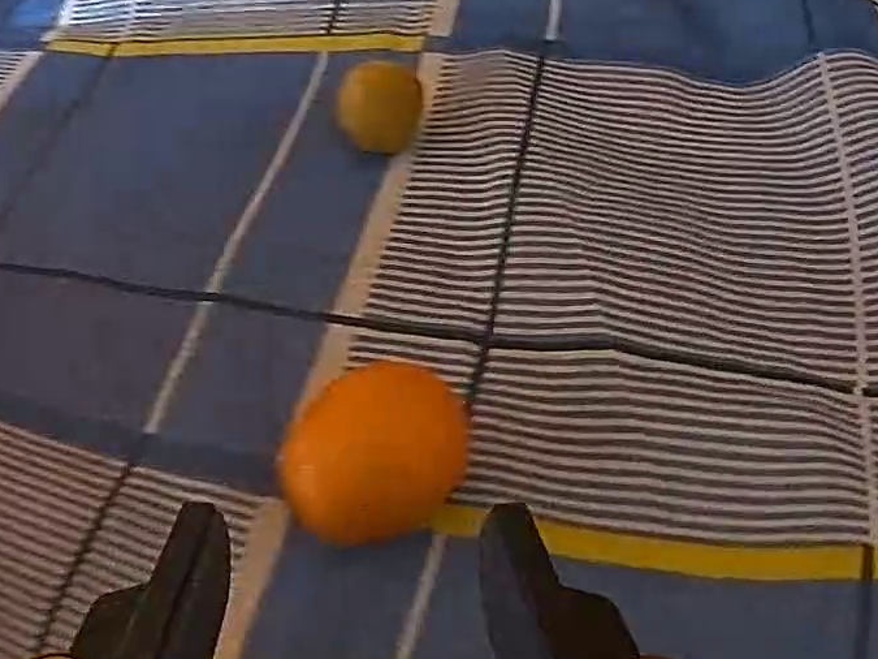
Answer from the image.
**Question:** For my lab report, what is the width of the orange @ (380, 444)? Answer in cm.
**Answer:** Approximately 4.0 cm

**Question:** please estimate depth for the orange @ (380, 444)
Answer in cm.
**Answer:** Approximately 15.4 cm

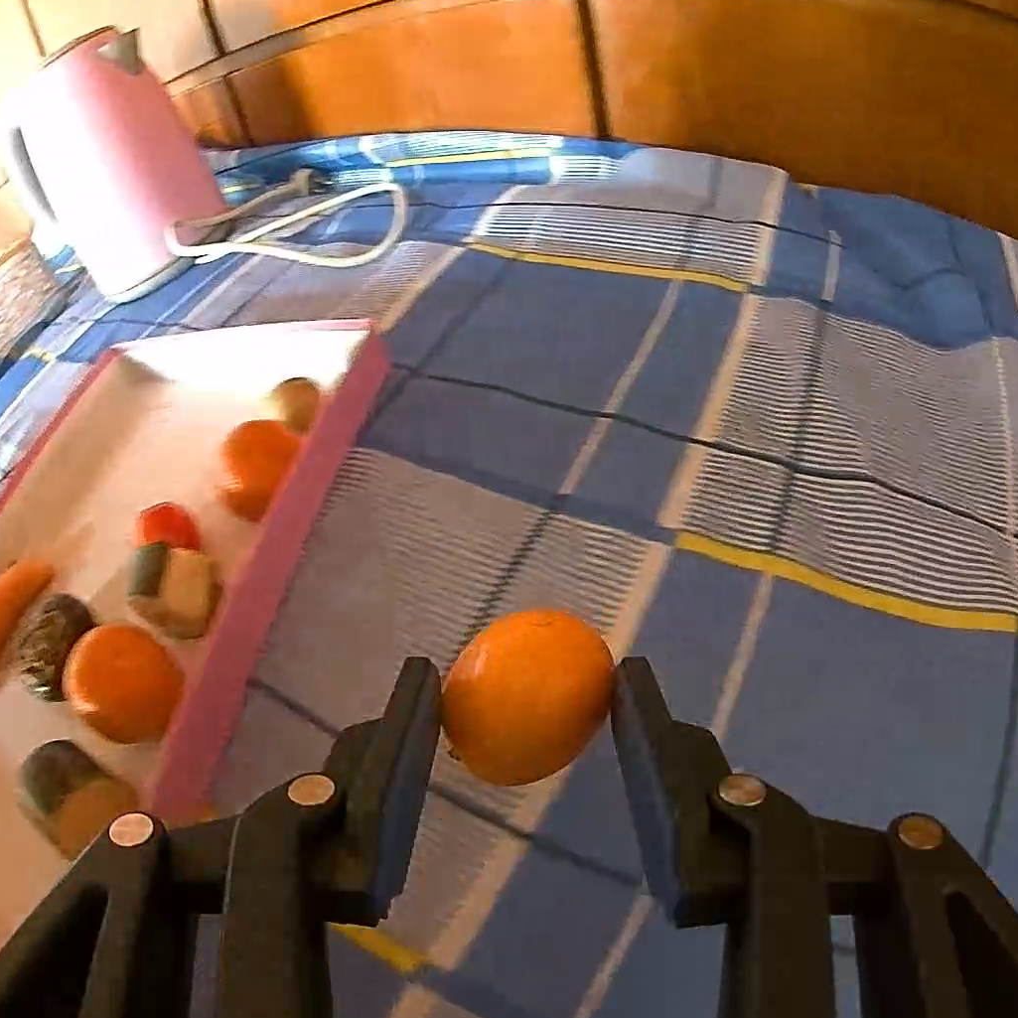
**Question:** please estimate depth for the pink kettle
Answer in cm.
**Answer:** Approximately 33.9 cm

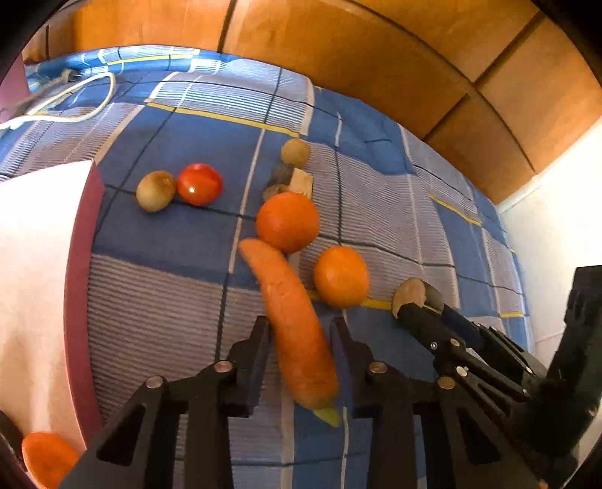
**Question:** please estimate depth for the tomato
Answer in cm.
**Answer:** Approximately 13.0 cm

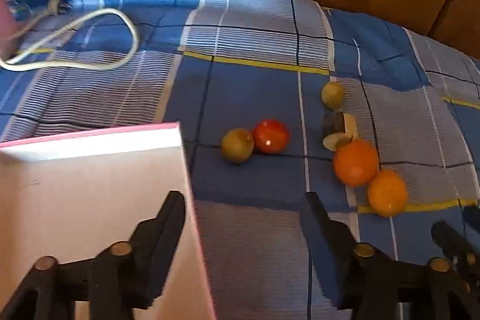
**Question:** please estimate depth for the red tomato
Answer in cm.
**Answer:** Approximately 21.7 cm

